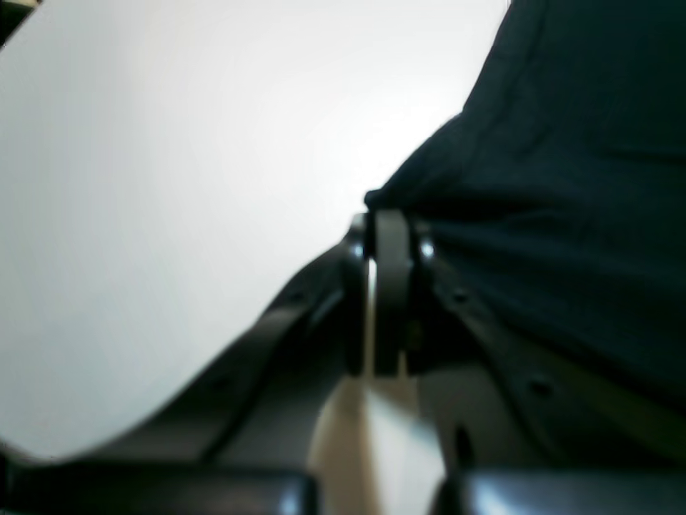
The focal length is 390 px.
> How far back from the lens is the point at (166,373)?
17.8 cm
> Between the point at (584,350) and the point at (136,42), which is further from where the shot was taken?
The point at (136,42)
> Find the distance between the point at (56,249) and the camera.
21.0 cm
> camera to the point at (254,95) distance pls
24.0 cm
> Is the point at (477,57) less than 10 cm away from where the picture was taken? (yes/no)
No
